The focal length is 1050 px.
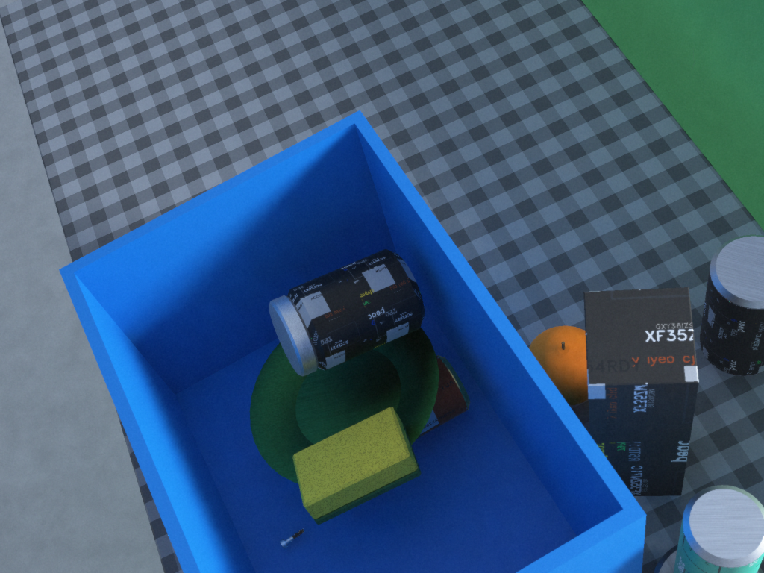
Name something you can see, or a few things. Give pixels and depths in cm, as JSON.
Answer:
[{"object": "box", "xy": [642, 384], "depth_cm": 67.2}, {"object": "jar", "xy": [348, 312], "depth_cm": 80.4}]

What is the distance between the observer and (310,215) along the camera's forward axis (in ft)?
2.865

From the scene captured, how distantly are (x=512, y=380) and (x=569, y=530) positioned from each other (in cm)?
16.8

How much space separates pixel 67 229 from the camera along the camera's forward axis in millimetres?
1104

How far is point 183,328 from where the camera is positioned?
2.971ft

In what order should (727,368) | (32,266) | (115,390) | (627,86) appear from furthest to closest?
(32,266) > (627,86) > (727,368) > (115,390)

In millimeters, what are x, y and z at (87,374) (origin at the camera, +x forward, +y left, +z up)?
(2143, 599, -180)

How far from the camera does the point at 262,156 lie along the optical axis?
43.54 inches

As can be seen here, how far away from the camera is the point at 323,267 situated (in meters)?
0.935

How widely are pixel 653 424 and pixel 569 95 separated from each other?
45.1cm

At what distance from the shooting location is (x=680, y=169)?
100.0 centimetres

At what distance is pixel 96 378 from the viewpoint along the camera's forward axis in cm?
213.5

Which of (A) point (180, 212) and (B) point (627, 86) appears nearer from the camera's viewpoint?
(A) point (180, 212)

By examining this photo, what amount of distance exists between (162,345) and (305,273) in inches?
5.46

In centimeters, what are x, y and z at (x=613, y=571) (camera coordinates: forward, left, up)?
(68.2, -15.0, -18.5)

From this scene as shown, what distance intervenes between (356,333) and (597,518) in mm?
226

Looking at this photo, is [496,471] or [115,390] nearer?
[115,390]

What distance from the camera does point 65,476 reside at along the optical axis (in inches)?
80.04
